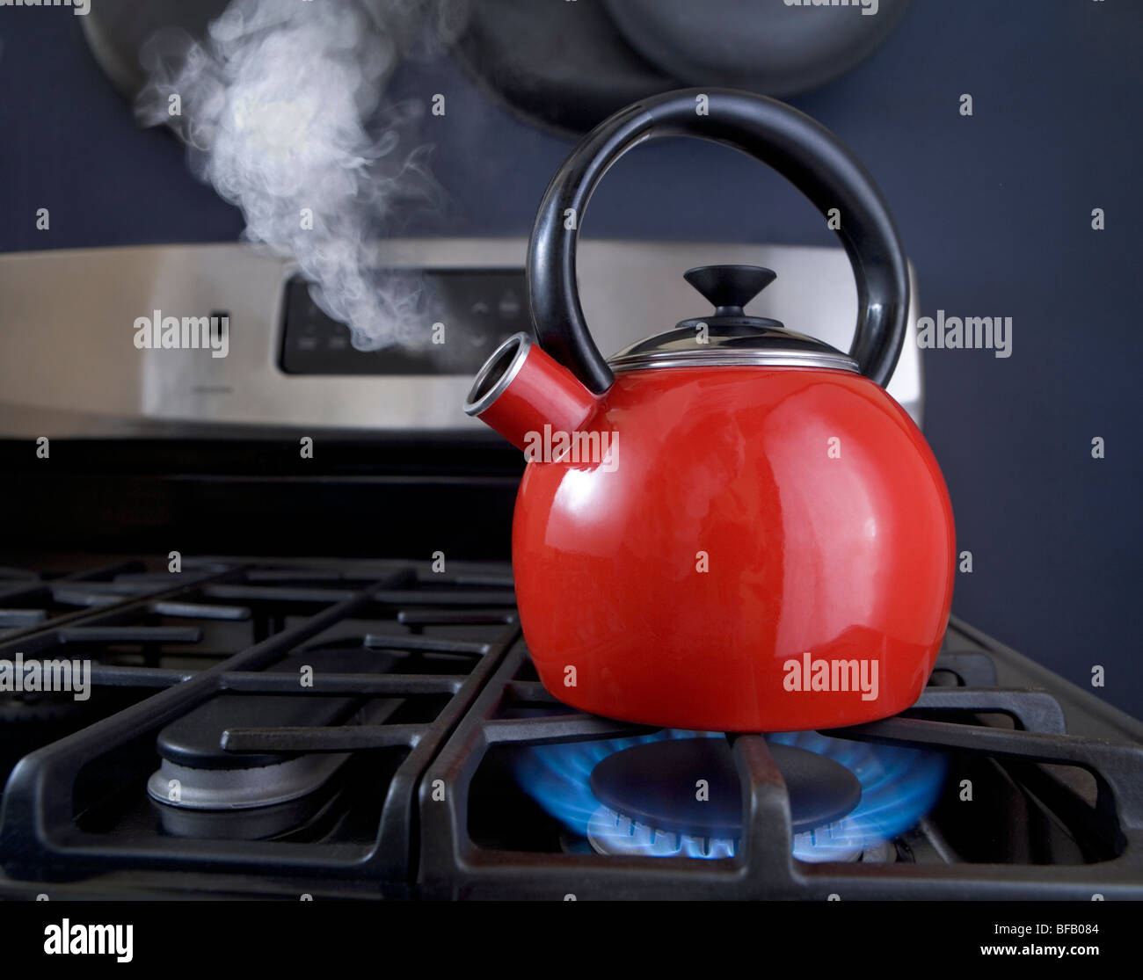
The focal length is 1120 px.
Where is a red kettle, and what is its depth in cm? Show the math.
Position in the image: (721, 468)
Endpoints: (680, 94), (753, 729)
Apparent span = √((753 - 680)² + (729 - 94)²) = 639 px
True span ≈ 25.8 cm
Distance = focal length · true span / apparent span = 1120 · 25.8 / 639 = 45.2 cm
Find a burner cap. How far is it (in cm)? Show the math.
Position in the image: (709, 758)
Endpoints: (591, 781), (858, 790)
Apparent span = √((858 - 591)² + (790 - 781)²) = 267 px
True span ≈ 10.5 cm
Distance = focal length · true span / apparent span = 1120 · 10.5 / 267 = 44.0 cm
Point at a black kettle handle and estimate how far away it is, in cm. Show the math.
Position in the image: (761, 144)
Endpoints: (538, 216), (888, 216)
Apparent span = 888 - 538 = 350 px
True span ≈ 15.3 cm
Distance = focal length · true span / apparent span = 1120 · 15.3 / 350 = 49.0 cm
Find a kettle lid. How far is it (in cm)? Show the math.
Position in the image: (731, 331)
Endpoints: (609, 359), (856, 363)
Apparent span = √((856 - 609)² + (363 - 359)²) = 247 px
True span ≈ 10.7 cm
Distance = focal length · true span / apparent span = 1120 · 10.7 / 247 = 48.5 cm
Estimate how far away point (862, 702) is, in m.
0.451
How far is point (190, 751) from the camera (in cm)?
43.8
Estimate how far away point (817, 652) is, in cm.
44.0
